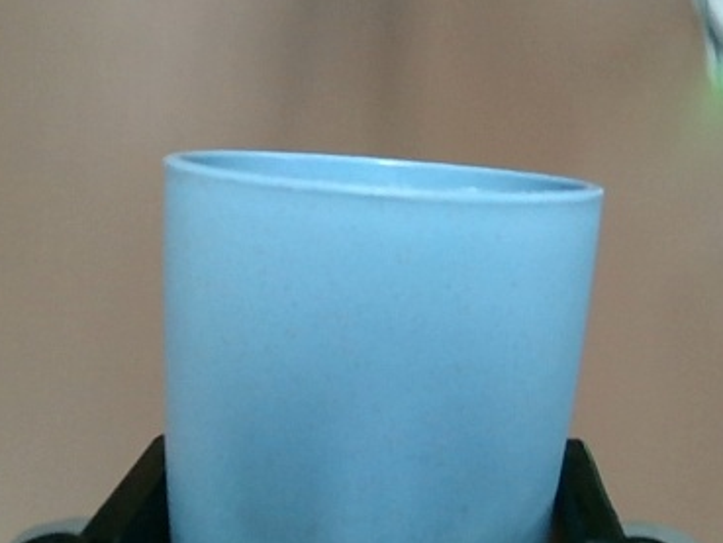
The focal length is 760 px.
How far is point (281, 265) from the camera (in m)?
0.110
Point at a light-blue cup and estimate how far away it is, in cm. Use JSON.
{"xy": [375, 318], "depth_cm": 11.1}
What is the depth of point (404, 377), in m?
0.113
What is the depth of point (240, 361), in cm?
11.6
